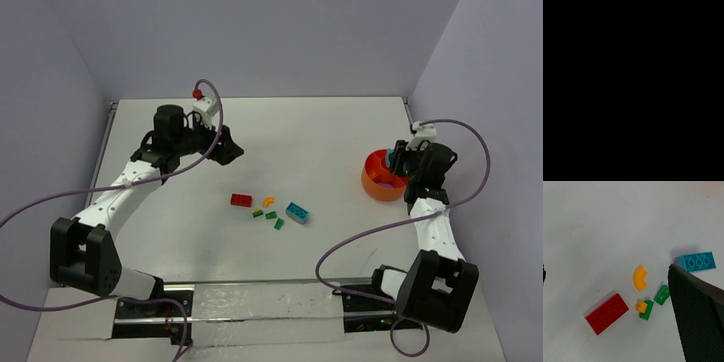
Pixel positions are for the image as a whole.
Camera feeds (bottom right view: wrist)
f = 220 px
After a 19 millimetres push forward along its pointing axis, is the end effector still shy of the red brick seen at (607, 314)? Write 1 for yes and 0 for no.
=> 1
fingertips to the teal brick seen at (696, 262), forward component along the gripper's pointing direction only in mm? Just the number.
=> 133
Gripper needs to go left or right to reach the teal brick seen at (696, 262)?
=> right
